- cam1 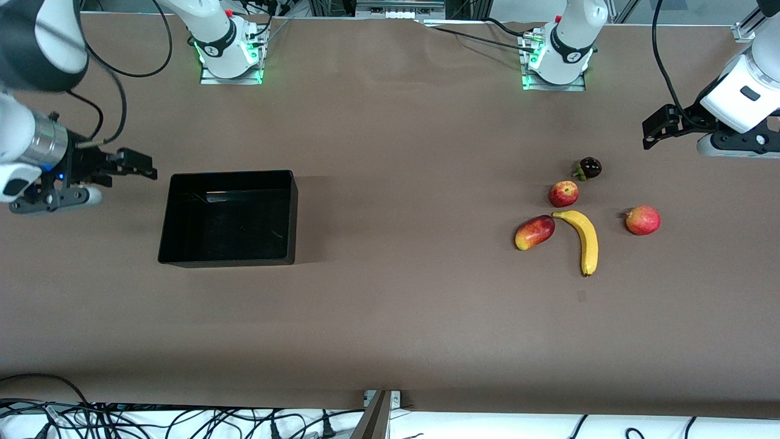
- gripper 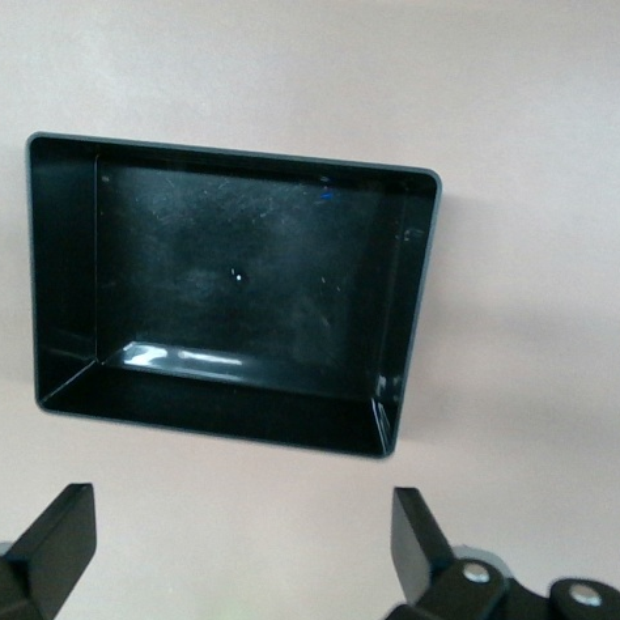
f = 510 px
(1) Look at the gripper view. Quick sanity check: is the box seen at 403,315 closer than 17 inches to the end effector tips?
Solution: yes
